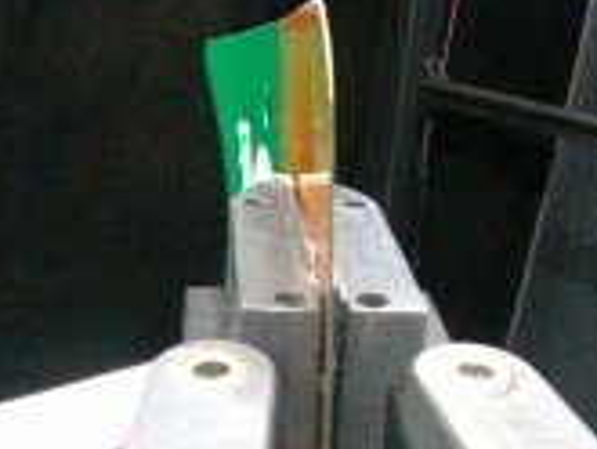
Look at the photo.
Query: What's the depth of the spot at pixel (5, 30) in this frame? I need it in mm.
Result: 1086 millimeters.
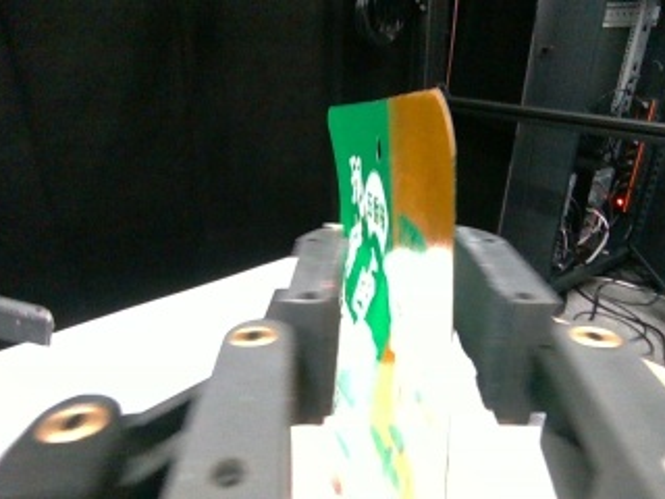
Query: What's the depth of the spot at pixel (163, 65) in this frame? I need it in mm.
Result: 1038 millimeters.
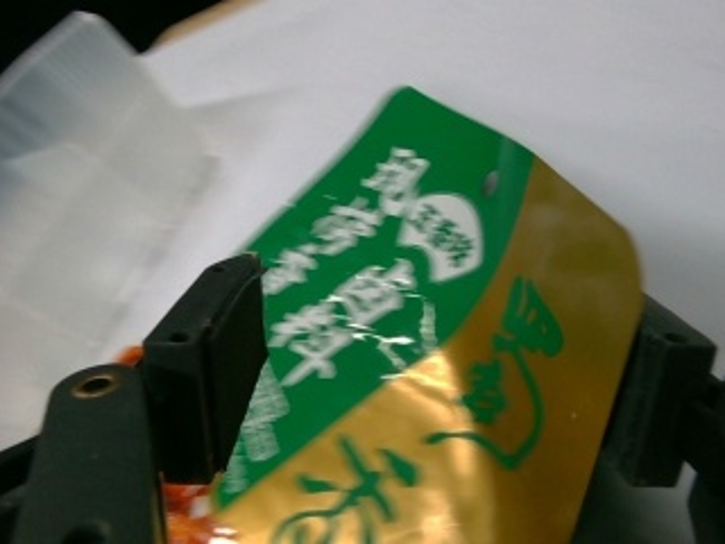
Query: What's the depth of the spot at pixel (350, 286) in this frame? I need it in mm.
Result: 157 millimeters.
